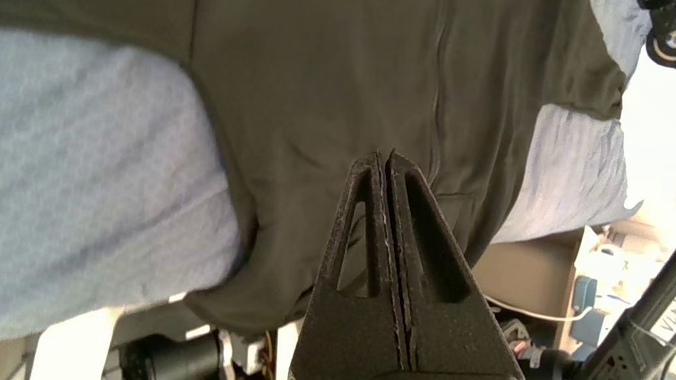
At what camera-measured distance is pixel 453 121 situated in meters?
0.472

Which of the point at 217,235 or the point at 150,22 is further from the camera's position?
the point at 217,235

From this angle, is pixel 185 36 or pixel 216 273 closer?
pixel 185 36

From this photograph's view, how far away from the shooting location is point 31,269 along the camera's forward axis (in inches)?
9.64

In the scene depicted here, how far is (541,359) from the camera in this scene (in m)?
0.620

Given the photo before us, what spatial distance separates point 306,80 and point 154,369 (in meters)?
0.607

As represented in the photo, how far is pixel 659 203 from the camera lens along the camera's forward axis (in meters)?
1.399

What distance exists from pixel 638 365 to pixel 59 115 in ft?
2.131

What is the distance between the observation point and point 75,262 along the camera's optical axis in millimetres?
259

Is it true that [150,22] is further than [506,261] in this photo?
No

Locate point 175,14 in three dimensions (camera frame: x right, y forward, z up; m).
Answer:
(-0.091, 0.241, 0.098)

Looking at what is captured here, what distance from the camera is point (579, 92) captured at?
2.334ft

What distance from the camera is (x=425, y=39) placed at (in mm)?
416

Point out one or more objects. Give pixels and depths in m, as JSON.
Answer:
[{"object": "hoodie", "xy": [351, 70], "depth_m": 0.347}]

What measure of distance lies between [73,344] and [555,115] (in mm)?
809

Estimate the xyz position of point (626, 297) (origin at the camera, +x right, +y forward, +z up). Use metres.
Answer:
(0.901, 1.331, -0.336)

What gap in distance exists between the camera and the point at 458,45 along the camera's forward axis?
45.6 cm

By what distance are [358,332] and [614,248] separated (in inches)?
58.18
